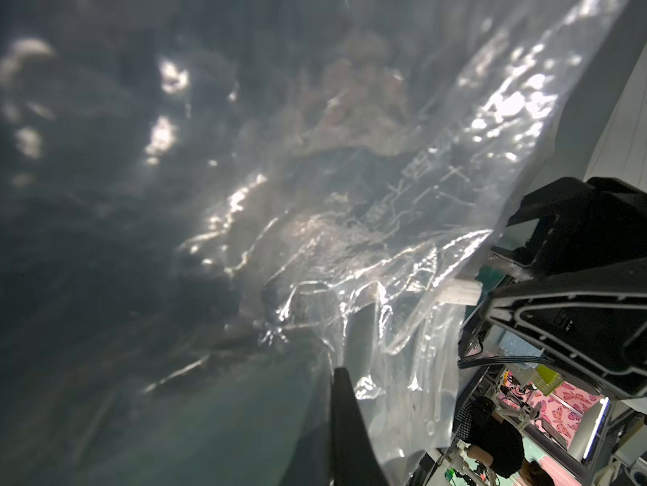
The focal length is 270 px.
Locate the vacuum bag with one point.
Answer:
[422, 185]

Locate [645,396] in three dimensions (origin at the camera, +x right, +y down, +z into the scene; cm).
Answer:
(15.2, 6.8, 12.4)

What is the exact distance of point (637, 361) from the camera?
11.6 cm

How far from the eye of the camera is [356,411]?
0.246 ft

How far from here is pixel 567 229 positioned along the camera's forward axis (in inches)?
6.42

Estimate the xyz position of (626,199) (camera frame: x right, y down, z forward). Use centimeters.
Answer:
(17.4, -2.4, 14.9)

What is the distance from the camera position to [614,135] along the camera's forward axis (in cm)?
41.2

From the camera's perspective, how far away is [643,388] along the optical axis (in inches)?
4.78

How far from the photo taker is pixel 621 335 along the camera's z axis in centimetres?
12.3

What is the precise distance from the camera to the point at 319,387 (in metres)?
0.086

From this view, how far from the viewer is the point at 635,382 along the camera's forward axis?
12.5 centimetres
